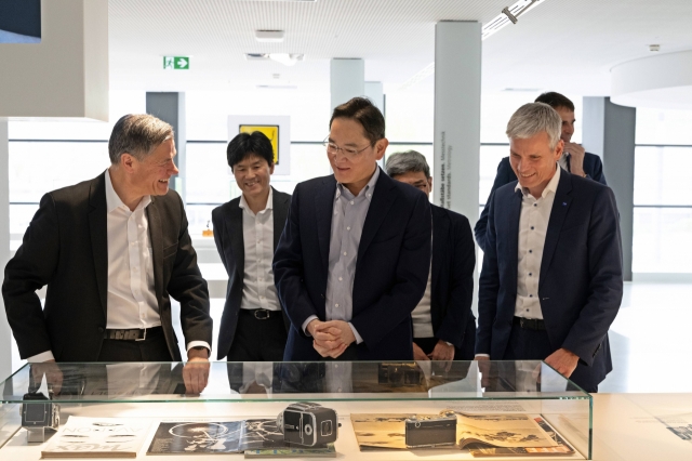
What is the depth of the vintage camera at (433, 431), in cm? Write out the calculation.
Edge pixels: (405, 432), (456, 430)
Actual span ≈ 14.2 cm
Span in pixels = sqrt((456 - 405)^2 + (432 - 430)^2) = 51 px
Focal length ≈ 780 px
Distance from the camera = focal length * actual span / span in pixels = 780 * 14.2 / 51 = 217.2 cm
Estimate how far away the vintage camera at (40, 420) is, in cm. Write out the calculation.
Edge pixels: (38, 391), (38, 442)
Actual span ≈ 13.9 cm
Span in pixels = 442 - 391 = 51 px
Distance from the camera = focal length * actual span / span in pixels = 780 * 13.9 / 51 = 212.6 cm
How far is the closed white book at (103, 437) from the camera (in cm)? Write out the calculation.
Edge pixels: (51, 437), (146, 436)
Actual span ≈ 26.2 cm
Span in pixels = sqrt((146 - 51)^2 + (437 - 436)^2) = 95 px
Distance from the camera = focal length * actual span / span in pixels = 780 * 26.2 / 95 = 215.1 cm
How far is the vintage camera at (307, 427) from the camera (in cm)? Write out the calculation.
Edge pixels: (276, 423), (338, 423)
Actual span ≈ 16.7 cm
Span in pixels = 338 - 276 = 62 px
Distance from the camera = focal length * actual span / span in pixels = 780 * 16.7 / 62 = 210.1 cm
